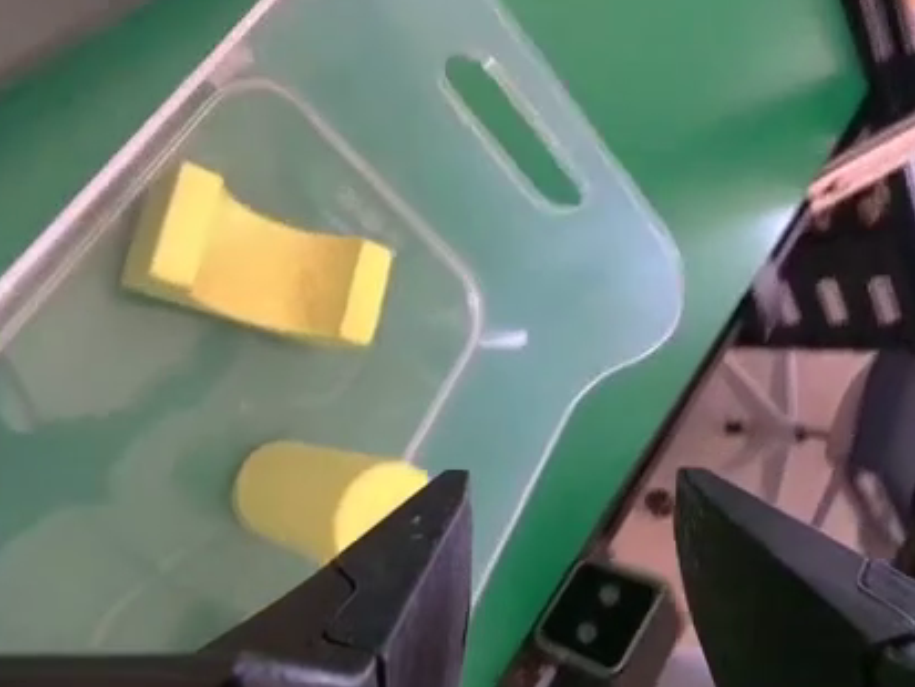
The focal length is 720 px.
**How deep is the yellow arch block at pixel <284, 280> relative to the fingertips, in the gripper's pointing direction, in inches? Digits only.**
4.0

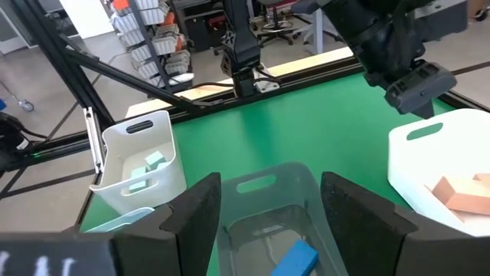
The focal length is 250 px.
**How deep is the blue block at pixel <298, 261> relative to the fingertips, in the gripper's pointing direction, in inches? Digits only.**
4.8

